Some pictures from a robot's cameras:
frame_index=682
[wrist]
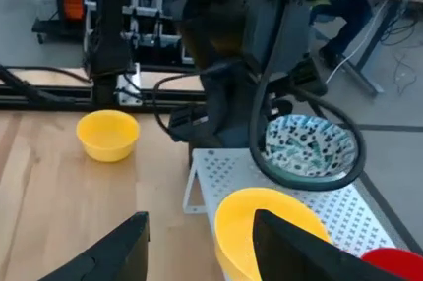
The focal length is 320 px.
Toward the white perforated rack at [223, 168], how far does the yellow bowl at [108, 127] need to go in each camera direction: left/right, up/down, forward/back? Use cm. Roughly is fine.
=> right: 20 cm / down: 8 cm / back: 21 cm
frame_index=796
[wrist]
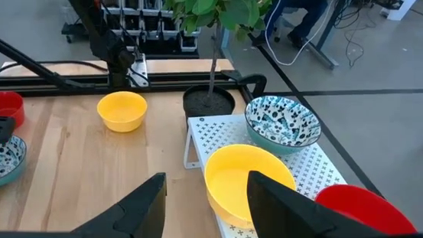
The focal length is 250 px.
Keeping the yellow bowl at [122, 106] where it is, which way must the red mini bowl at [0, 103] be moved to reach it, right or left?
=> right
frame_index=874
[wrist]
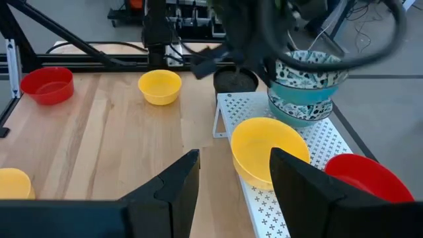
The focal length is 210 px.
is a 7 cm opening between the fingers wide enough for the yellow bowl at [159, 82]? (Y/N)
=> N
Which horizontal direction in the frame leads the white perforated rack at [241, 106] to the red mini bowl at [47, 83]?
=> left
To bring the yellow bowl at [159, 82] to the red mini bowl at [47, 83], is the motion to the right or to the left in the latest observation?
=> left
